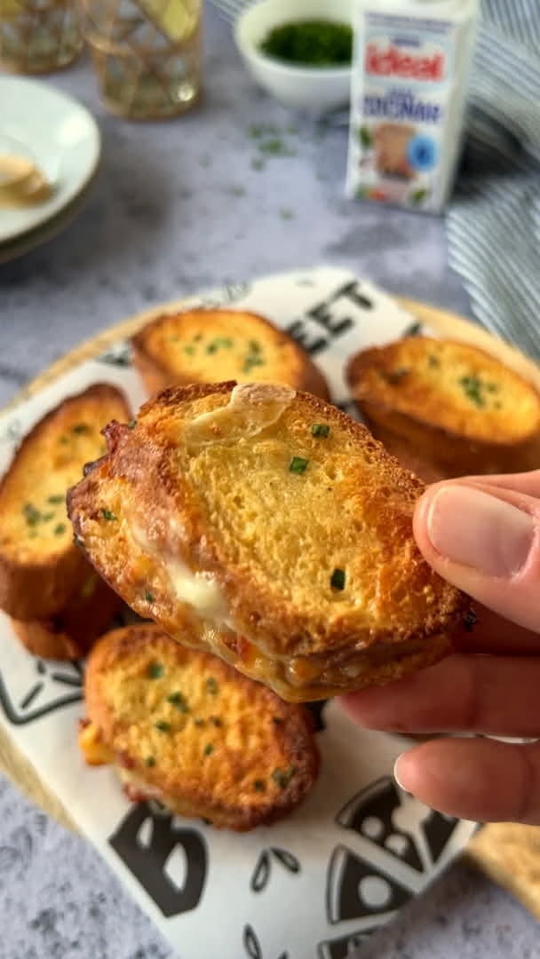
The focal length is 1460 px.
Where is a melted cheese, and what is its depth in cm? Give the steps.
Position in the image: (241, 415)
Edges: (185, 440), (293, 390)
Size in the image = sqrt((293 - 185)^2 + (440 - 390)^2) = 119 px
Real size: about 2.5 cm
Distance = focal length * real size / size in the image = 1460 * 2.5 / 119 = 30.7 cm
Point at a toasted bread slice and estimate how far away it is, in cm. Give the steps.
Position in the image: (266, 538)
Edges: (108, 443), (451, 645)
Size in the image = sqrt((451 - 108)^2 + (645 - 443)^2) = 398 px
Real size: about 7.9 cm
Distance = focal length * real size / size in the image = 1460 * 7.9 / 398 = 29.0 cm
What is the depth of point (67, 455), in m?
0.406
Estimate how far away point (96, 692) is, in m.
0.360
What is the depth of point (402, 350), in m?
0.435
